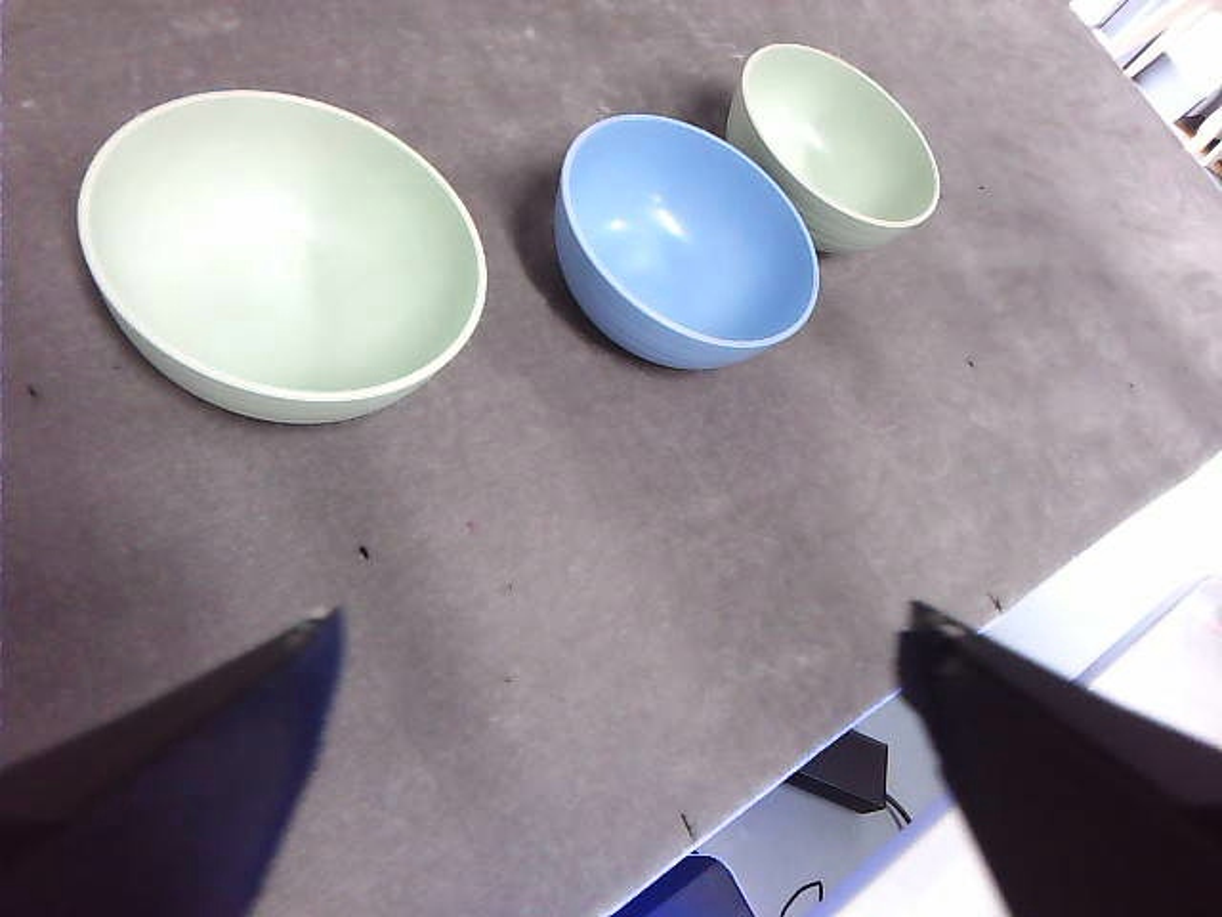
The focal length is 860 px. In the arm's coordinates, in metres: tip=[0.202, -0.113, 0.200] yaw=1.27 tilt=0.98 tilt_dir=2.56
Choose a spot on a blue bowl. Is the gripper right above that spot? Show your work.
Blue bowl: pixel (684, 249)
Going straight down, the gripper lands at: (399, 839)
Gap right in the image ≈ 0.110 m
Gap up in the image ≈ 0.298 m
Image right, in the arm's axes = (cos(yaw), sin(yaw)) = (cos(1.27), sin(1.27)) = (0.296, 0.955)
Image up, in the arm's axes = (-sin(yaw), cos(yaw)) = (-0.955, 0.296)
Move = gap right · image right + gap up · image up = 0.110 · (0.296, 0.955) + 0.298 · (-0.955, 0.296) = (-0.252, 0.193) m
Goal = tip + move = (0.202, -0.113) + (-0.252, 0.193) = (-0.050, 0.080) m
Distance to move = √((-0.252)² + 0.193²) = 0.317 m
Lined up (within 0.02 m)? 0.317 ≥ 0.02, so no
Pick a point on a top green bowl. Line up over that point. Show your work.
Top green bowl: pixel (277, 249)
Going straight down, the gripper lands at: (399, 839)
Gap right in the image ≈ -0.083 m
Gap up in the image ≈ 0.223 m
Image right, in the arm's axes = (cos(yaw), sin(yaw)) = (cos(1.27), sin(1.27)) = (0.296, 0.955)
Image up, in the arm's axes = (-sin(yaw), cos(yaw)) = (-0.955, 0.296)
Move = gap right · image right + gap up · image up = -0.083 · (0.296, 0.955) + 0.223 · (-0.955, 0.296) = (-0.238, -0.013) m
Goal = tip + move = (0.202, -0.113) + (-0.238, -0.013) = (-0.036, -0.126) m
Distance to move = √((-0.238)² + (-0.013)²) = 0.238 m
Lined up to begin with (within 0.02 m)? 0.238 ≥ 0.02, so no
